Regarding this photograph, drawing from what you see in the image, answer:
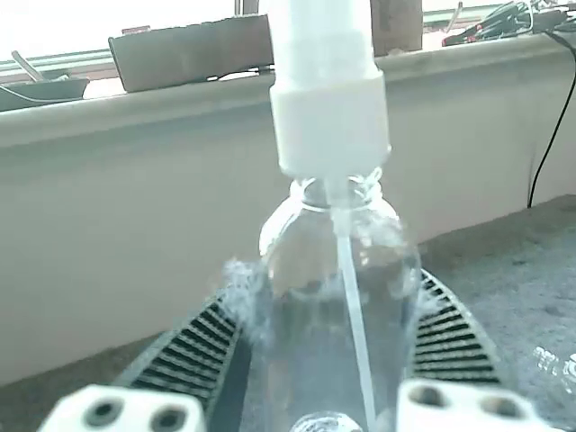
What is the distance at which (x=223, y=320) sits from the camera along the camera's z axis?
10.7 centimetres

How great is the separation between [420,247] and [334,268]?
1.719 ft

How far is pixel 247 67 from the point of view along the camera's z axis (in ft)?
1.355

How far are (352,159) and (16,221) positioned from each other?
0.426 m

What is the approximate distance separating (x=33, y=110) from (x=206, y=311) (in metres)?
0.350

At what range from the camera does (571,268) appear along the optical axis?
469mm

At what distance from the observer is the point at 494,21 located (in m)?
0.576

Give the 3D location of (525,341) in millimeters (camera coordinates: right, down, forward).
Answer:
(215, 114, 368)

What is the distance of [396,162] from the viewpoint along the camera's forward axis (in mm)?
553

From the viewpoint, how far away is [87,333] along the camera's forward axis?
45.5 centimetres

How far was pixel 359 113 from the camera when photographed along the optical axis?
0.284ft

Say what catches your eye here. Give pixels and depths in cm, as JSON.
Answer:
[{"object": "bottle", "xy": [328, 297], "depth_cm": 9.8}]

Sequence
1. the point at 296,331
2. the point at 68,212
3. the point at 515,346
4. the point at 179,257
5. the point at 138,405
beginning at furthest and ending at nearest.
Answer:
the point at 179,257
the point at 68,212
the point at 515,346
the point at 296,331
the point at 138,405

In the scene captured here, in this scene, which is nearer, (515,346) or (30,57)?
(515,346)

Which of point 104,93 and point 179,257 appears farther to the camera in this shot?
point 179,257

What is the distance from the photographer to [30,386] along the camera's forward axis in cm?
43.7

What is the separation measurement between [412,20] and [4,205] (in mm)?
517

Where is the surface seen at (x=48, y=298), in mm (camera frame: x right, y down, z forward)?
(-254, 88, 433)
